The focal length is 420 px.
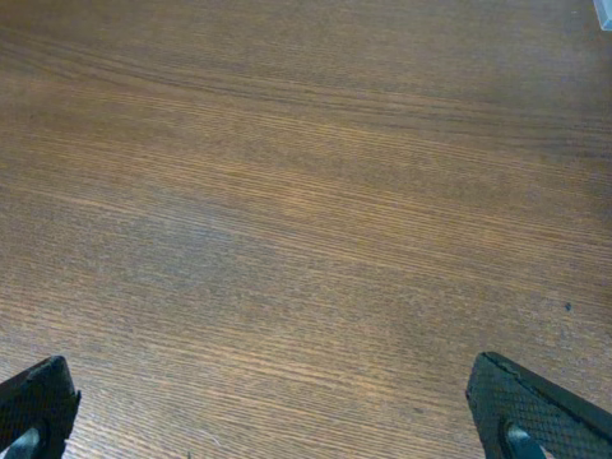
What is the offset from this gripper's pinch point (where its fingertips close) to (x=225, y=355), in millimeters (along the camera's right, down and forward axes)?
(-35, 32, 119)

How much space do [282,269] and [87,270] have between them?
0.376ft

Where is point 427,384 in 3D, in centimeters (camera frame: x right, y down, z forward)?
(6.0, 7.7, 20.9)

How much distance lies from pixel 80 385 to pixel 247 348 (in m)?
0.09

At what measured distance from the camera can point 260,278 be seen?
0.23 m

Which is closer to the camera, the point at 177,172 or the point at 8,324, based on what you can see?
the point at 8,324

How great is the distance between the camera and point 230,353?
21.4 cm

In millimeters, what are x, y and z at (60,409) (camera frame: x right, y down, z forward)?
(-53, 39, 85)

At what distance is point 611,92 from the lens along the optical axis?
29.8 cm

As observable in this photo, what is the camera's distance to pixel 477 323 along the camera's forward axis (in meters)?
0.22

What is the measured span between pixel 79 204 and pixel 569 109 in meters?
0.33

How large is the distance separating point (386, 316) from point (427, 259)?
0.138 feet

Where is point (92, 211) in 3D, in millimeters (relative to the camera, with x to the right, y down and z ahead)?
(-135, -12, 252)

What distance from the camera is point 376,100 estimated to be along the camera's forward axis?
295 mm

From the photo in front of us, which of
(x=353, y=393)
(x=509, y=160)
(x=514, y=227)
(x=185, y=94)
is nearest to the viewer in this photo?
(x=353, y=393)

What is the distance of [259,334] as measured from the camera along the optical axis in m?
0.22

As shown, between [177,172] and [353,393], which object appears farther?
[177,172]

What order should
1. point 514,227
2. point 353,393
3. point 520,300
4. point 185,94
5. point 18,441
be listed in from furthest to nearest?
point 185,94
point 514,227
point 520,300
point 353,393
point 18,441

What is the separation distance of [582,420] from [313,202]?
0.654 feet

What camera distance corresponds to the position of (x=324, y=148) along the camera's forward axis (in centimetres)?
27.5

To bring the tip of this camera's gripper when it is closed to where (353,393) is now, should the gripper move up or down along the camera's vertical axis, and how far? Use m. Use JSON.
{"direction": "down", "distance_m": 0.047}

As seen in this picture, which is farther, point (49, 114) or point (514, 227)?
point (49, 114)

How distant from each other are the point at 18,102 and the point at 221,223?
19.4 cm

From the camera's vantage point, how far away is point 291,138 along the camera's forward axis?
27.9 cm

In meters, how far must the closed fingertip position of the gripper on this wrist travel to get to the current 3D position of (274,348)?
0.12

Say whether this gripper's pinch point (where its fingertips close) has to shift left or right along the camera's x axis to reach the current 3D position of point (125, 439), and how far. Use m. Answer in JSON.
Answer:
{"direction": "left", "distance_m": 0.080}

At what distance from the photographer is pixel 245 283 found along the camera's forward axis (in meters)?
0.23
